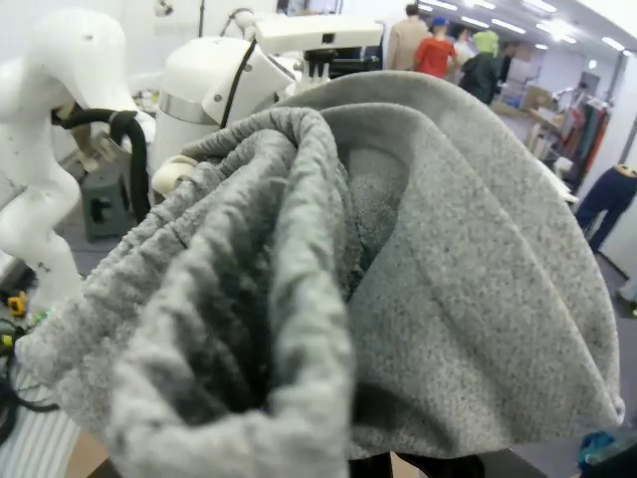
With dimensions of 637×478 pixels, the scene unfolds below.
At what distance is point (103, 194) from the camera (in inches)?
79.25

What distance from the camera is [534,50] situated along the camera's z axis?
4330 mm

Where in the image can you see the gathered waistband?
(269, 299)

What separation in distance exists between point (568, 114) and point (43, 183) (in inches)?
198.38

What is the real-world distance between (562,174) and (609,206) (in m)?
1.73

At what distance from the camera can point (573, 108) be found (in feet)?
11.44

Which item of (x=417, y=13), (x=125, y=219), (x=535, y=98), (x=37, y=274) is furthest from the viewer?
(x=535, y=98)

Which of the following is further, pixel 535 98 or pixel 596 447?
pixel 535 98

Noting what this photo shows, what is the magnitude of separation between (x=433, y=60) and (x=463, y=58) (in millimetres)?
426

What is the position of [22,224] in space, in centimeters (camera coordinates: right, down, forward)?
(-60.2, -4.8, 55.6)

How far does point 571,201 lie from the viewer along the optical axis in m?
1.67

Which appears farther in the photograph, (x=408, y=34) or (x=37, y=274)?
(x=408, y=34)

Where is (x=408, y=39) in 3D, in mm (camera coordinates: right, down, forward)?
(960, -2235, 3350)

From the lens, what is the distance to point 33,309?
738 millimetres

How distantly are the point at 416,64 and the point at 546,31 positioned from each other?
115.33 inches

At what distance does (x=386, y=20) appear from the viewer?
3.50 meters

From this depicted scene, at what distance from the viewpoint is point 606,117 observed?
120.73 inches

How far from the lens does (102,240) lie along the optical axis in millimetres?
2152
